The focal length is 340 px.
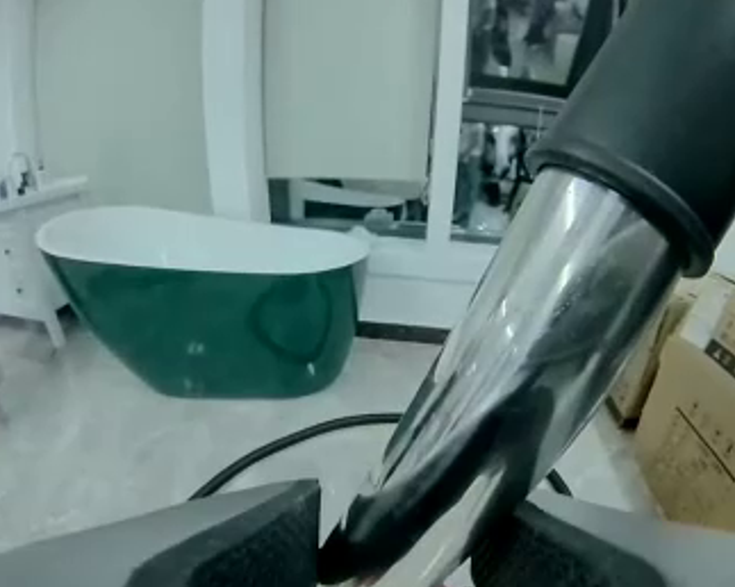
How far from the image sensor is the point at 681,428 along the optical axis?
0.66 m

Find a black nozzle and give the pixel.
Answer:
(708,83)

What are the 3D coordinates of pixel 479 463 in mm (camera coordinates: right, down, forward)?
(21, 32, 58)

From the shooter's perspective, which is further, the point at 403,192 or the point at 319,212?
the point at 319,212

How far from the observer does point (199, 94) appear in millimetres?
1461

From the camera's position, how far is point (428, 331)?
157.4 centimetres

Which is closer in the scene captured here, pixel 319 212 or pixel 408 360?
pixel 408 360

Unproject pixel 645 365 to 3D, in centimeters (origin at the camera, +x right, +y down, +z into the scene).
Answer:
(90.6, 22.8, 91.0)

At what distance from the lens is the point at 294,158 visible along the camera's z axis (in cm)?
154.4

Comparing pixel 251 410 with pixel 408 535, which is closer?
pixel 408 535

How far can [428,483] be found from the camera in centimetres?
6.1

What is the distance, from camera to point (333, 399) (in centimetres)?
122.3

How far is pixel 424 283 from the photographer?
149.2 cm

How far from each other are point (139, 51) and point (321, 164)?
1.16 meters

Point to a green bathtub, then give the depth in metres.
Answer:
(210, 296), 0.967 metres

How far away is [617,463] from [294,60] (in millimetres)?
2011

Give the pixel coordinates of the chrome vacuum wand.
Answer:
(515, 356)

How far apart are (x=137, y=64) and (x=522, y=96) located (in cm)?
187.5

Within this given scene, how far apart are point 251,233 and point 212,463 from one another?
91.8cm

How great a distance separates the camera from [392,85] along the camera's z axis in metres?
1.35
